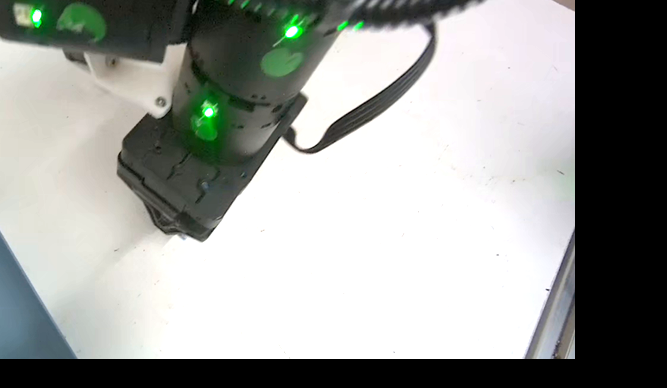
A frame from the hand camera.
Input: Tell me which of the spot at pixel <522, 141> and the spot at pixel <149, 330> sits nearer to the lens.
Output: The spot at pixel <149, 330>.
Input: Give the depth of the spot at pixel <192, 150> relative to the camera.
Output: 0.203 metres.
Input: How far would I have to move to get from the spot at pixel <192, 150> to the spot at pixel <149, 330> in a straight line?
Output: 0.149 metres.
